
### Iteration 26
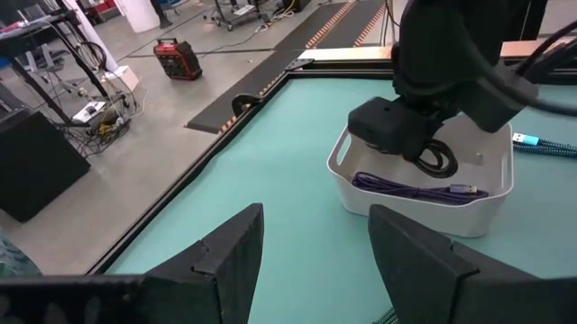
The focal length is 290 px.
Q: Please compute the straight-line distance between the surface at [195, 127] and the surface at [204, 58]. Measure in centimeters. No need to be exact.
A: 183 centimetres
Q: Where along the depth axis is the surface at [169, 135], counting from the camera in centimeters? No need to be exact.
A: 276 centimetres

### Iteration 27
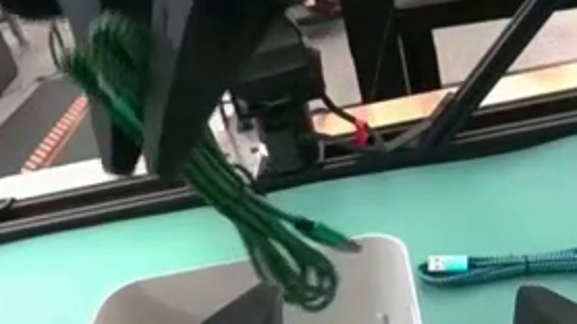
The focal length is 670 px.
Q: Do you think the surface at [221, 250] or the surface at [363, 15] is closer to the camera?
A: The surface at [221, 250]
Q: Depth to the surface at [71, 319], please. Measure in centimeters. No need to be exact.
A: 62 centimetres

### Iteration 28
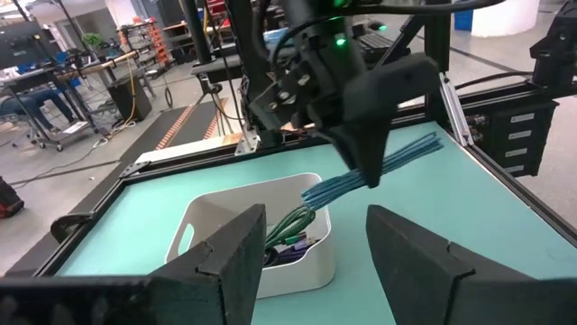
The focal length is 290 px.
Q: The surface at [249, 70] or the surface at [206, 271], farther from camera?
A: The surface at [249, 70]

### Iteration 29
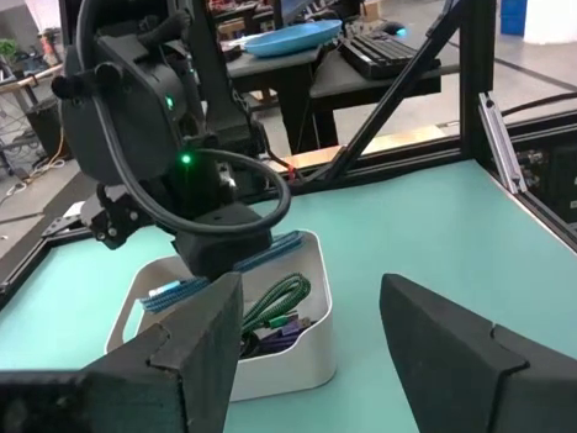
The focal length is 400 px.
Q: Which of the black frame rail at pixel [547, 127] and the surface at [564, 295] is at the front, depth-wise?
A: The surface at [564, 295]
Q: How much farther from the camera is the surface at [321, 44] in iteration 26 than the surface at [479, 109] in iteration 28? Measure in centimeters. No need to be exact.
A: 272 centimetres
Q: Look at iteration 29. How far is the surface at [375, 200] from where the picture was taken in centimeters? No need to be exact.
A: 64 centimetres
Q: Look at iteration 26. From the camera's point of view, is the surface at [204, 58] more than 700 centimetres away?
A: No
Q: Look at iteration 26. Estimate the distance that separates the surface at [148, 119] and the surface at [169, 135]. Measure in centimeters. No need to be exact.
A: 54 centimetres
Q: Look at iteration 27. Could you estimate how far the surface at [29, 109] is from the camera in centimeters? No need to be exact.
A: 423 centimetres
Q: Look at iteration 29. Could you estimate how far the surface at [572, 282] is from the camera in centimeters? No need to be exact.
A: 42 centimetres
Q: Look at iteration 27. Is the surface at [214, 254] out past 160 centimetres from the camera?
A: No
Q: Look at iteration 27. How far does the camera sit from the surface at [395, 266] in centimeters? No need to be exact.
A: 46 centimetres
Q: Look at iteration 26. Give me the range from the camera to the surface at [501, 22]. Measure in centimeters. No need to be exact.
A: 22 centimetres
